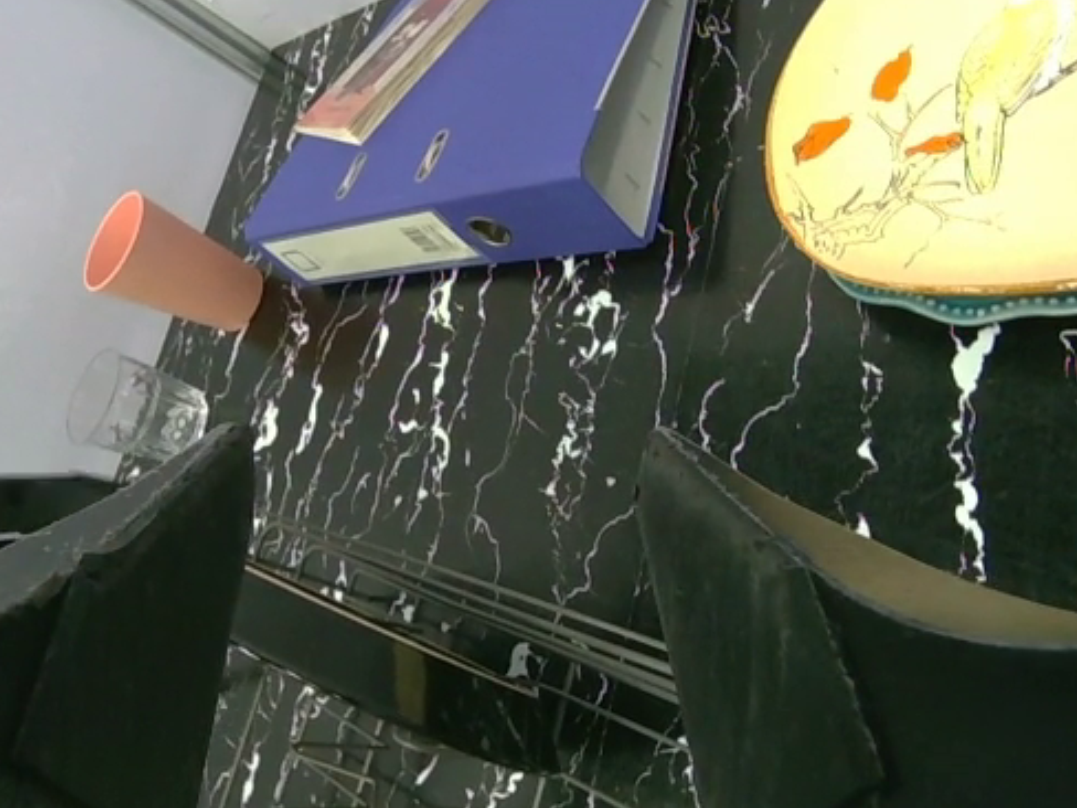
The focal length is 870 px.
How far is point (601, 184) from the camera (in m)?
0.431
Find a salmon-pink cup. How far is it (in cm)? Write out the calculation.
Position in the image: (146, 257)
Opposite edges: (94, 236), (262, 285)
Apparent size = √((262 − 94)² + (285 − 236)²) = 175 px
Actual size ≈ 14.2 cm
Distance = focal length × actual size / apparent size = 870 × 14.2 / 175 = 70.6 cm
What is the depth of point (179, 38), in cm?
88.6
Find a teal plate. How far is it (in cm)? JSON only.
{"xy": [1053, 305], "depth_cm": 29.8}
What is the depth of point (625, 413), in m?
0.439
